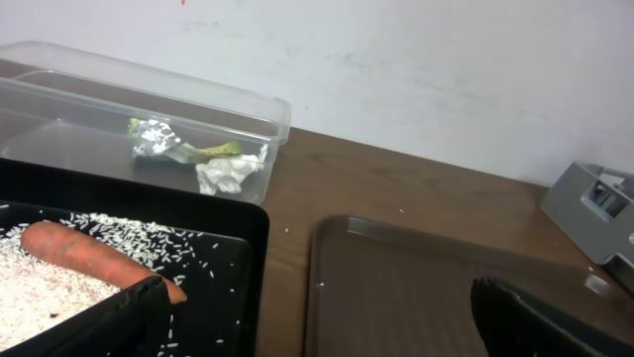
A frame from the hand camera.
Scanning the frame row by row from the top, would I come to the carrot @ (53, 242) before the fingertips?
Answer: yes
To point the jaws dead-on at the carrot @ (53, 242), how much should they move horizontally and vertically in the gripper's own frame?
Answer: left: 20.4 cm; down: 8.0 cm
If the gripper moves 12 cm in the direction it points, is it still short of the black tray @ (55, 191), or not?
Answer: yes
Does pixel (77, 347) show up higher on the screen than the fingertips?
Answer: no
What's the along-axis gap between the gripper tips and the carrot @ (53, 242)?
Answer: 12.7 cm
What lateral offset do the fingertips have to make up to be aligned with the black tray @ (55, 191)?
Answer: left: 24.6 cm
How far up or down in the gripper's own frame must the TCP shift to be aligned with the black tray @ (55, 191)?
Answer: down: 7.0 cm
